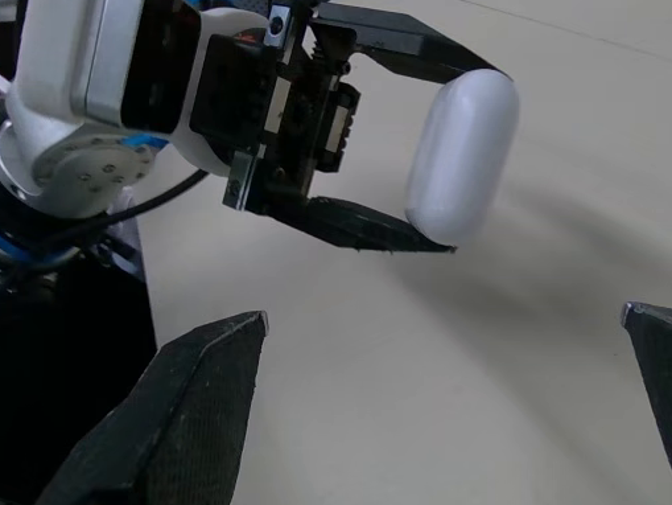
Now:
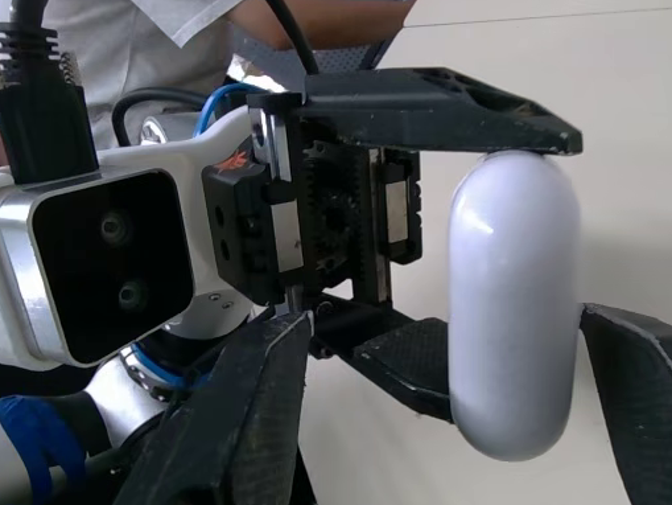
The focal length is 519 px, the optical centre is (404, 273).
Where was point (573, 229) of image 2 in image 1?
moved
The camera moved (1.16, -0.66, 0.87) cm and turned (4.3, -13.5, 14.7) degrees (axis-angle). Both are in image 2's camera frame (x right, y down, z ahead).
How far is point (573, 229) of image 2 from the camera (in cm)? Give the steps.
Match in image 1: it moved, so can't triangulate
Depth by eye ≈ 7.8 cm
